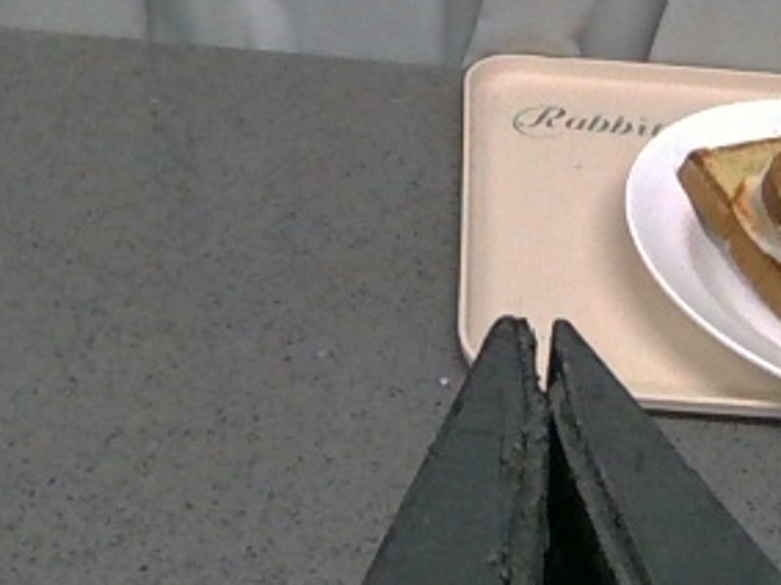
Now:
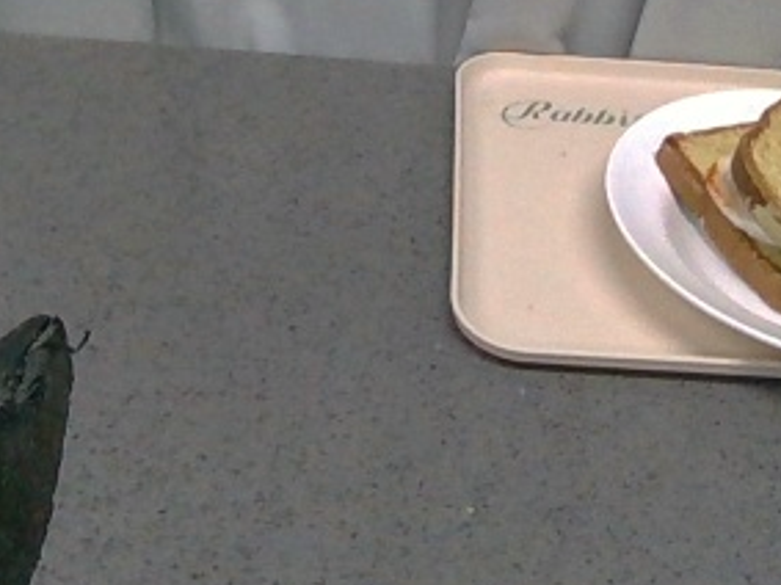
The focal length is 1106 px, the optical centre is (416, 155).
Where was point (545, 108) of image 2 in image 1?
[559, 115]
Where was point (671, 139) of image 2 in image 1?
[695, 155]
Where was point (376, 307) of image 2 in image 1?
[378, 336]
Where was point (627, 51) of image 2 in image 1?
[647, 53]
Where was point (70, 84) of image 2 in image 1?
[56, 83]
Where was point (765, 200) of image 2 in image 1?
out of view
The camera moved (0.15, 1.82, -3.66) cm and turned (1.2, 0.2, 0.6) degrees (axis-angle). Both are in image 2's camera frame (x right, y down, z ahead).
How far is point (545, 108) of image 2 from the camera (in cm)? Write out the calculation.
In image 1: (559, 115)
Lens distortion: small
Without the rotation = (559, 115) rotated by (-1.2, -0.2, -0.6) degrees = (555, 137)
Parallax in y = 137 - 108 = 29 px
Pixels from centre = 137 - 155 = -18 px
Depth = (focal length * move down - pixels from centre * move ahead) / parallax = (1106 * 1.82 - (-18) * (-3.66)) / 29 = (2012.92 - 65.88) / 29 = 1947.04 / 29 = 67.1 cm
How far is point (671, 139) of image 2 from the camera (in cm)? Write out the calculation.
In image 1: (695, 155)
Lens distortion: small
Without the rotation = (695, 155) rotated by (-1.2, -0.2, -0.6) degrees = (691, 175)
Parallax in y = 175 - 139 = 36 px
Pixels from centre = 175 - 155 = 20 px
Depth = (focal length * move down - pixels from centre * move ahead) / parallax = (1106 * 1.82 - 20 * (-3.66)) / 36 = (2012.92 - (-73.2)) / 36 = 2086.12 / 36 = 57.9 cm
